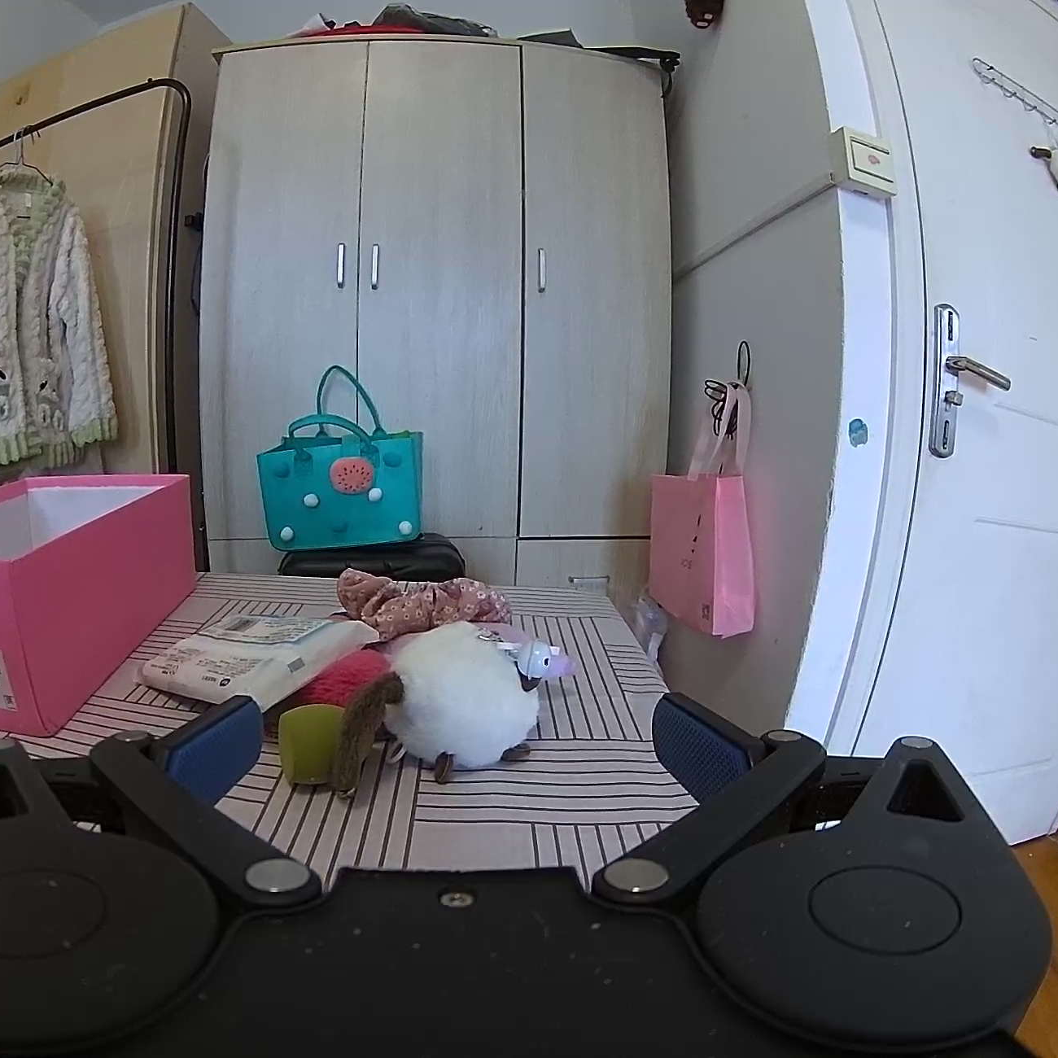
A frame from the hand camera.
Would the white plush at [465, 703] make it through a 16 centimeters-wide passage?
Yes

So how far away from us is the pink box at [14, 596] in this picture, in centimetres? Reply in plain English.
Maybe 26.3 centimeters.

